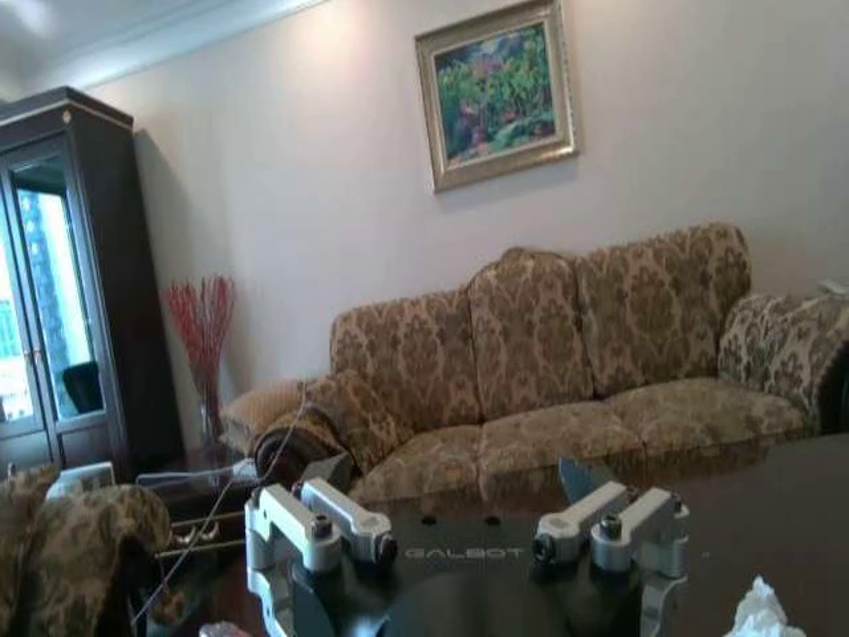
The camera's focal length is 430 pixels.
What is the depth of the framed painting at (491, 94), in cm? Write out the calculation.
Physical span: about 77.9 cm
Opposite edges: (425, 103), (568, 84)
Apparent span = sqrt((568 - 425)^2 + (103 - 84)^2) = 144 px
Distance from the camera = focal length * physical span / apparent span = 430 * 77.9 / 144 = 232.6 cm
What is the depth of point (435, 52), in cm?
238.8
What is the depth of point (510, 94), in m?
2.36
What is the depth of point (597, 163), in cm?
230.9
